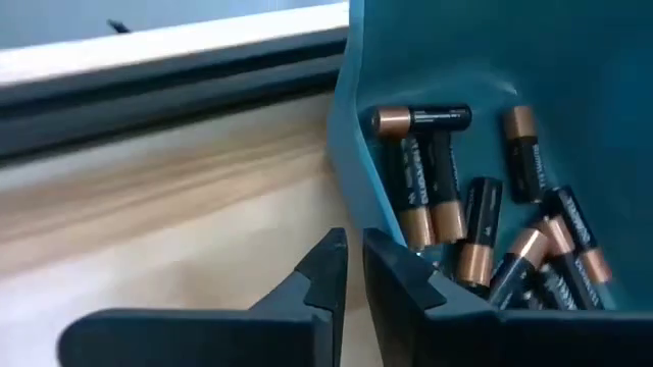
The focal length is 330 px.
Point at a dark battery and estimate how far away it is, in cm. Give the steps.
Location: (522, 147)
Endpoints: (516, 107), (531, 202)
Size in the image = √((531 − 516)² + (202 − 107)²) = 96 px
Physical size ≈ 4.6 cm
Distance = focal length × physical size / size in the image = 330 × 4.6 / 96 = 15.8 cm
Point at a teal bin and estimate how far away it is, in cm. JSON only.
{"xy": [554, 56], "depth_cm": 15.0}
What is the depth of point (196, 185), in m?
0.132
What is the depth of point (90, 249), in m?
0.117
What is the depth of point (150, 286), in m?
0.120
